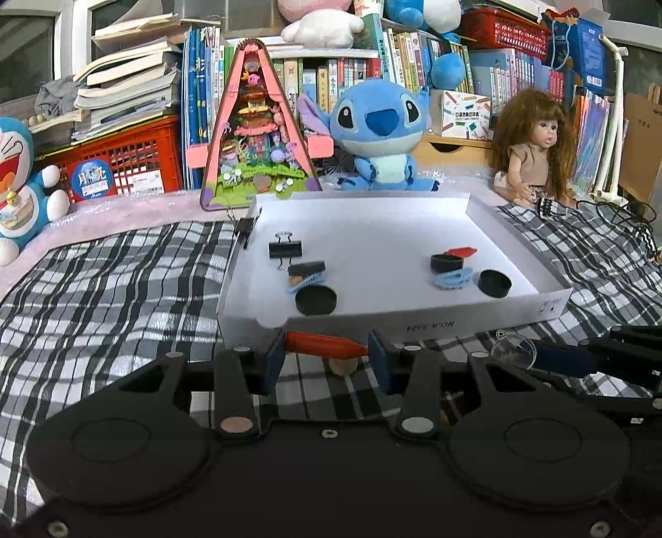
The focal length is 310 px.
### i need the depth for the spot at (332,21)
45.7 centimetres

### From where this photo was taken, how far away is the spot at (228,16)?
57.7 centimetres

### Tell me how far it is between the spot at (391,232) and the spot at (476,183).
30.6 centimetres

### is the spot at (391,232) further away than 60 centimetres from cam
no

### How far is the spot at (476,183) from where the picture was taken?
53.8 centimetres

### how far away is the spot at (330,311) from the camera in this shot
24.0 centimetres

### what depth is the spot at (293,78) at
47.4 centimetres

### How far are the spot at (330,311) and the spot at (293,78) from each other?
43.5 centimetres

